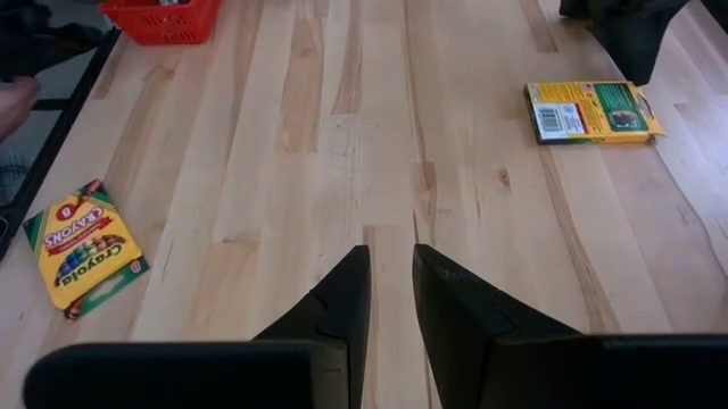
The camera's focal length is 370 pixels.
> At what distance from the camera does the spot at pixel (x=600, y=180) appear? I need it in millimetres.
Roughly 322 millimetres.
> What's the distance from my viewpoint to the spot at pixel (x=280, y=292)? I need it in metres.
The camera is 0.290 metres from the spot at pixel (x=280, y=292).
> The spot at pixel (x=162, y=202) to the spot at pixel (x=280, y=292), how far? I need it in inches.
Roughly 5.9 inches in a straight line.
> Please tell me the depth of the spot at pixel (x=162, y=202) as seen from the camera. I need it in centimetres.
Estimated at 34.1 centimetres.
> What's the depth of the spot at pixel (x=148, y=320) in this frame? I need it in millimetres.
About 285 millimetres from the camera.
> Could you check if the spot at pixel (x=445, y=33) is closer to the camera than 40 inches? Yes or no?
yes
